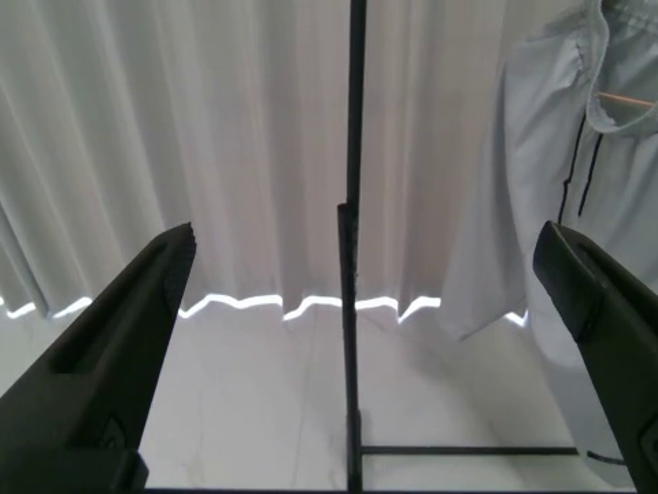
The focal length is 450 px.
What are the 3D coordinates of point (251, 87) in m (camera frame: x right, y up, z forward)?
(-0.223, 0.462, 1.281)

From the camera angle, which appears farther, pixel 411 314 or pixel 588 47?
pixel 411 314

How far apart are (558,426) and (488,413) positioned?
18.5 cm

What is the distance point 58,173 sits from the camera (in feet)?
4.567

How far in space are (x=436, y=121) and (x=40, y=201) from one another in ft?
4.270

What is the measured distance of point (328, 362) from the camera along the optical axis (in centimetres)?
141.8

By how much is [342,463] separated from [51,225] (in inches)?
48.21

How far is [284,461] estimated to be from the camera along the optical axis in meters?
1.135

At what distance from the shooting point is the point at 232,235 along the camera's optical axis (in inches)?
60.72

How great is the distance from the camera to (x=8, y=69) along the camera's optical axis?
4.043ft

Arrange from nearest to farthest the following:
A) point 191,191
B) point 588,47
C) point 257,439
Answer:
1. point 588,47
2. point 257,439
3. point 191,191

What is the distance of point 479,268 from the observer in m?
0.900

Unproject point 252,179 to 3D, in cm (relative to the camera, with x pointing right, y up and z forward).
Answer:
(-24.4, 21.8, 143.2)

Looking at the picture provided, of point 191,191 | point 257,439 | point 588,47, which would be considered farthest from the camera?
point 191,191

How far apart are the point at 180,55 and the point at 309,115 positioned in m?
0.397

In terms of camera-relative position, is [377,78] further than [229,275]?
No

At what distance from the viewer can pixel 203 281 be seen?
5.403ft

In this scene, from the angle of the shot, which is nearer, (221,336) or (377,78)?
(377,78)

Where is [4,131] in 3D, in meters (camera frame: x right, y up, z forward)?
(-0.984, 0.352, 1.326)

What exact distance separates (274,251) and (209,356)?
408 millimetres

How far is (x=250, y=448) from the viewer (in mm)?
1173

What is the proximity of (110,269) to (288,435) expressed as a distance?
0.886 m

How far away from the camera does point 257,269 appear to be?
1.621 m
